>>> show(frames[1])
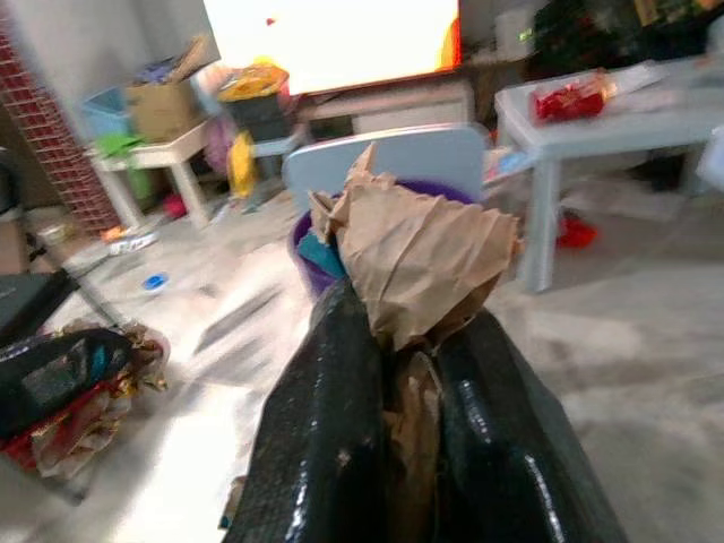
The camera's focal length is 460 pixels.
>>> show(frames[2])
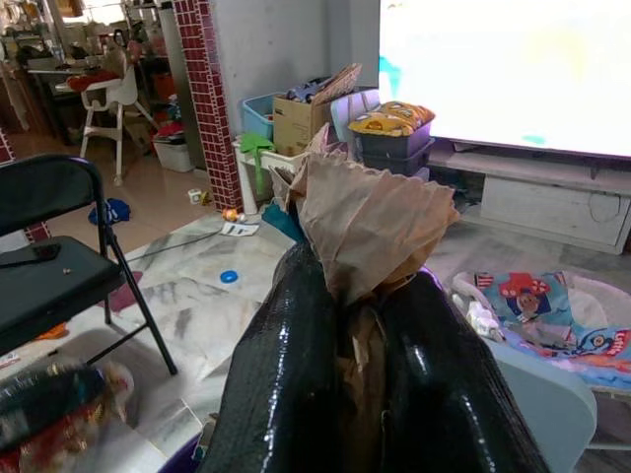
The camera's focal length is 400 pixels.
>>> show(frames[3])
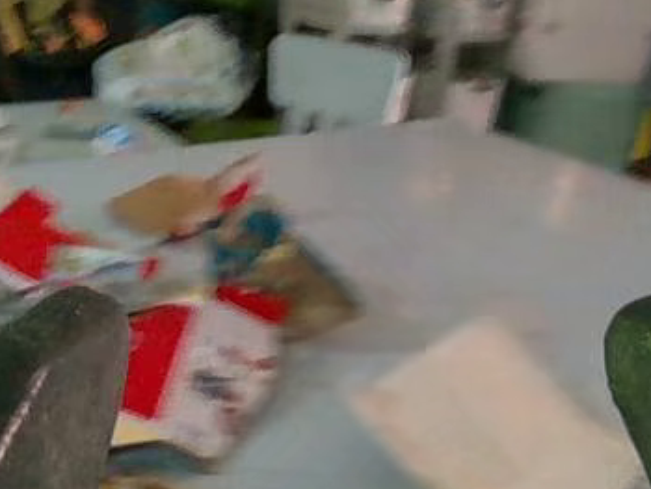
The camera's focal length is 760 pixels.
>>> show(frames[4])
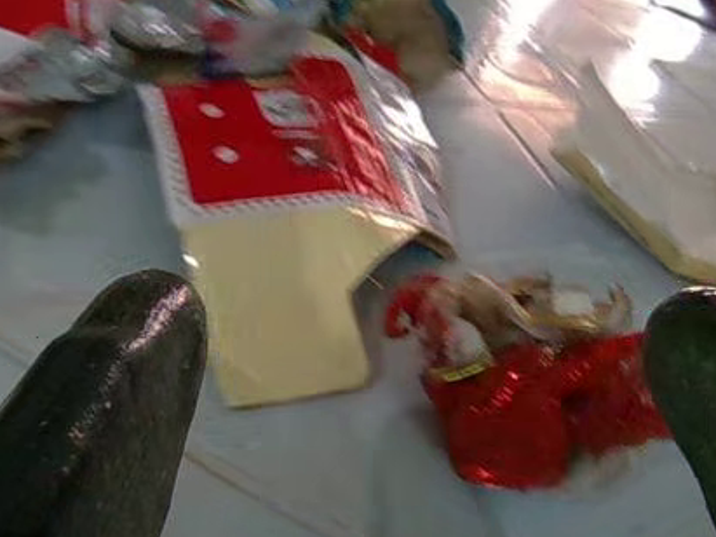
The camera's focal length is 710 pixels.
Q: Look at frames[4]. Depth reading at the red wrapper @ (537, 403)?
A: 0.166 meters
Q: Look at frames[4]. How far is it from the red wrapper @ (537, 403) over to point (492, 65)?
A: 0.307 meters
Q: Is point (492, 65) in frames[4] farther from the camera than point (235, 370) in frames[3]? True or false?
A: True
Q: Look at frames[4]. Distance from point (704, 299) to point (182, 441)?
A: 0.073 meters
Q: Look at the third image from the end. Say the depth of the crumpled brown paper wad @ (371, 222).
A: 0.068 meters
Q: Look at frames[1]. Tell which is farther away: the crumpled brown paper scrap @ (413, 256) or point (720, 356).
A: Point (720, 356)
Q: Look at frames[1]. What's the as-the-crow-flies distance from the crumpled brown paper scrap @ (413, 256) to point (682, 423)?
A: 1.136 meters
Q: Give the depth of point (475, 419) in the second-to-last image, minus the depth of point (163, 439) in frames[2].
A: -0.676 meters
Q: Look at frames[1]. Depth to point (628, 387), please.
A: 1.020 meters
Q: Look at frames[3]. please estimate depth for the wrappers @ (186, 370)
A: 0.350 meters
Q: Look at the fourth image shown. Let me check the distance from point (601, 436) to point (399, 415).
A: 0.052 meters
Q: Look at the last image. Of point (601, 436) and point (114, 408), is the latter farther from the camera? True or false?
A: False
